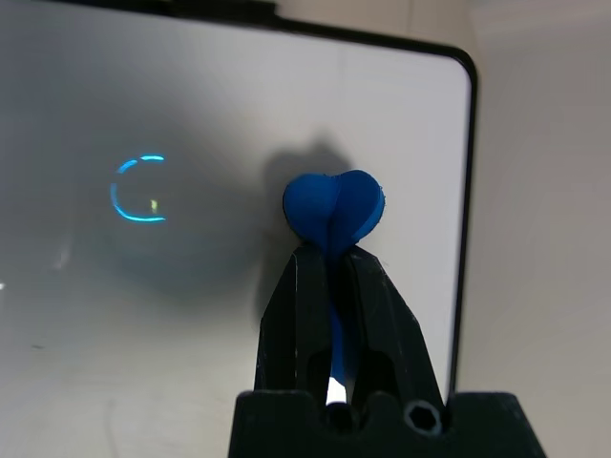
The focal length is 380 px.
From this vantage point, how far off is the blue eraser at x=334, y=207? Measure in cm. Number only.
12.1

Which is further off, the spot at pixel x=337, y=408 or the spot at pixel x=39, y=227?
spot at pixel x=39, y=227

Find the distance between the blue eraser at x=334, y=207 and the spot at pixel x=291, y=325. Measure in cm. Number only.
4.8

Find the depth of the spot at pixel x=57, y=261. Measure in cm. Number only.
11.5

